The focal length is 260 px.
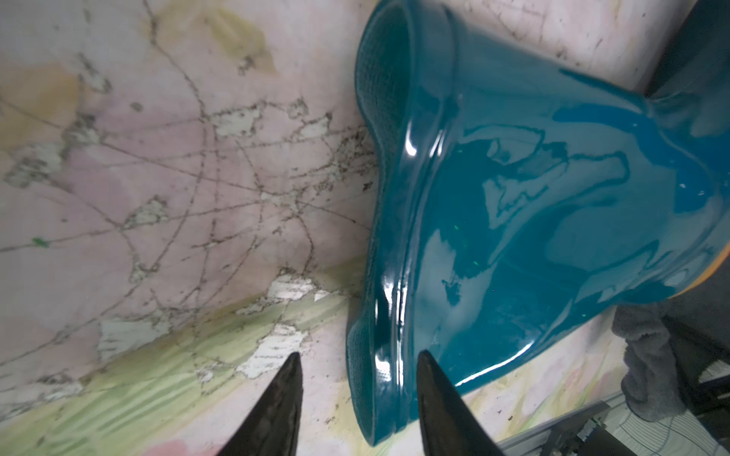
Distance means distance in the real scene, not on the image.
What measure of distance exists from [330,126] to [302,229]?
0.039 metres

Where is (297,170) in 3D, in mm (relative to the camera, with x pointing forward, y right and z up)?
(95, -23, 18)

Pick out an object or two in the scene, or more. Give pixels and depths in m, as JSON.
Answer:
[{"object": "folded grey cloth", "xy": [644, 355], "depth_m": 0.260}]

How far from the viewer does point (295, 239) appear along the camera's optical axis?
0.337 ft

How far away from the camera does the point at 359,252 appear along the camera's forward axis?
4.65 inches

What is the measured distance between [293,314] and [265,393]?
3.9cm

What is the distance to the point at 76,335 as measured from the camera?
0.262ft

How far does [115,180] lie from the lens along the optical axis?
73 millimetres

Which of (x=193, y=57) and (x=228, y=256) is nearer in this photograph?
(x=193, y=57)

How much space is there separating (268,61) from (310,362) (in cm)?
12.0

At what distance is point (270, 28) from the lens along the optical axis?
0.078m

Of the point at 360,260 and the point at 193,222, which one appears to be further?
the point at 360,260

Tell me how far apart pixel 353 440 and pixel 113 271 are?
156 millimetres

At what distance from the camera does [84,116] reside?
0.066m

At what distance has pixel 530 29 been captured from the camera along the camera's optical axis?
121 millimetres

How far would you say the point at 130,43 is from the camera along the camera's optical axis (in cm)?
6.6

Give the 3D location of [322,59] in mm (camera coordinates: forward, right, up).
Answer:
(87, -13, 52)

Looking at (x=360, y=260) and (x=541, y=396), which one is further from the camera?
(x=541, y=396)
